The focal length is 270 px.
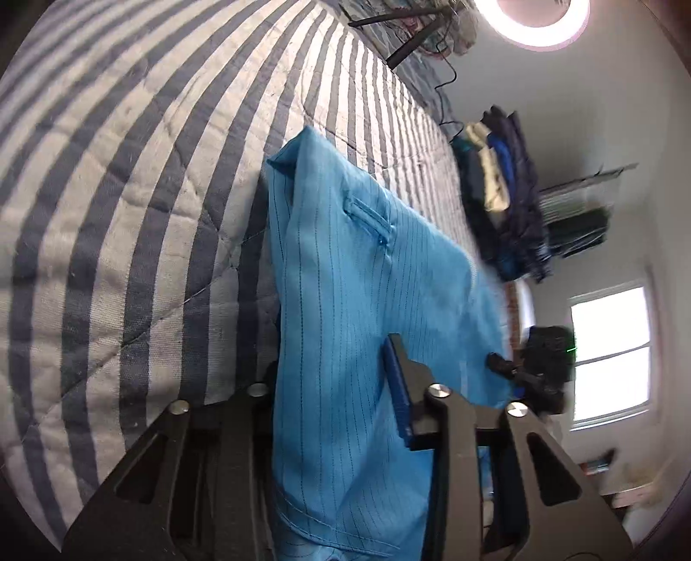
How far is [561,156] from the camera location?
1517mm

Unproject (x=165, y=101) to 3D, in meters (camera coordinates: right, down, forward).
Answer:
(-0.083, -0.080, 0.082)

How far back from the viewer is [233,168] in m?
0.110

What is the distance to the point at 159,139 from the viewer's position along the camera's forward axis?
81 millimetres

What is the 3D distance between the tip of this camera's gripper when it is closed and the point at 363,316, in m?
0.028

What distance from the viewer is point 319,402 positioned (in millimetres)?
77

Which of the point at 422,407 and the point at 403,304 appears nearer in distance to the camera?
the point at 422,407

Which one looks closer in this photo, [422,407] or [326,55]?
[422,407]

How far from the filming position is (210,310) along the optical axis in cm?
9.2

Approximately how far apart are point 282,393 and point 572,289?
3843 mm

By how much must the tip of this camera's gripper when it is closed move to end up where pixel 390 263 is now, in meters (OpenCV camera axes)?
(0.024, -0.041, 0.010)

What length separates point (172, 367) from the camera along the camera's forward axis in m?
0.075

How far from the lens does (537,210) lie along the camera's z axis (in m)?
0.375

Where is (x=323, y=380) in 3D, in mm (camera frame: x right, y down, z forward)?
(-7, 34, 80)

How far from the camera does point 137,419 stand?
0.059 m

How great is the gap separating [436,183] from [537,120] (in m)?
1.823

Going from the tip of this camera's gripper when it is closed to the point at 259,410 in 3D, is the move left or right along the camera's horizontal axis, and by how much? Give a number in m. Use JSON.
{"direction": "left", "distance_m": 0.027}

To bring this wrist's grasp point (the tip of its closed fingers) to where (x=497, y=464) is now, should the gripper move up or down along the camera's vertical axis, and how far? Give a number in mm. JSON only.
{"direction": "down", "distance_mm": 21}

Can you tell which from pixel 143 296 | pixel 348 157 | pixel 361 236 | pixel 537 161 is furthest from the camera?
pixel 537 161

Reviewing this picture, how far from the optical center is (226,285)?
0.324ft

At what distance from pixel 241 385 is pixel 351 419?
0.045m

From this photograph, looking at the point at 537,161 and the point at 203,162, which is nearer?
the point at 203,162

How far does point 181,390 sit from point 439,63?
169.3 centimetres

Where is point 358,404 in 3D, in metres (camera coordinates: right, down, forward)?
(0.005, 0.049, 0.092)

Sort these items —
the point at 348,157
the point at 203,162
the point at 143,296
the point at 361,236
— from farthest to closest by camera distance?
the point at 348,157 → the point at 361,236 → the point at 203,162 → the point at 143,296

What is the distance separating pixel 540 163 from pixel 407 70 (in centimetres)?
196.6

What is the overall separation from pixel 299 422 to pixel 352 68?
0.319 meters
